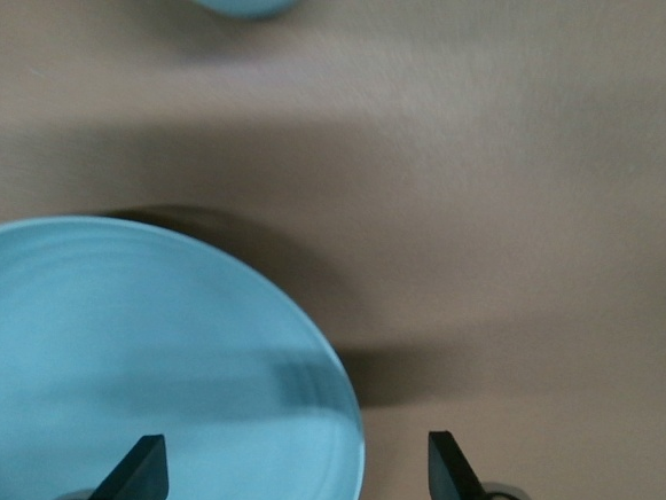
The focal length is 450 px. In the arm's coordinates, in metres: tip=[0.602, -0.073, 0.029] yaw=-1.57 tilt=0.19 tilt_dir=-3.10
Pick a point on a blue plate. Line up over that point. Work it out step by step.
Blue plate: pixel (110, 331)
Where the gripper would land: (302, 388)
Offset right in the picture ≈ -0.081 m
Offset up in the picture ≈ 0.028 m
Picture right, in the arm's axes = (cos(yaw), sin(yaw)) = (cos(-1.57), sin(-1.57)) = (0.001, -1.000)
Picture up, in the arm's axes = (-sin(yaw), cos(yaw)) = (1.000, 0.001)
Move = offset right × picture right + offset up × picture up = -0.081 × (0.001, -1.000) + 0.028 × (1.000, 0.001) = (0.028, 0.081) m
Target = tip + move = (0.602, -0.073) + (0.028, 0.081) = (0.630, 0.008) m
Length of the move = √(0.028² + 0.081²) = 0.086 m
Lined up already (within 0.02 m)? 0.086 ≥ 0.02, so no
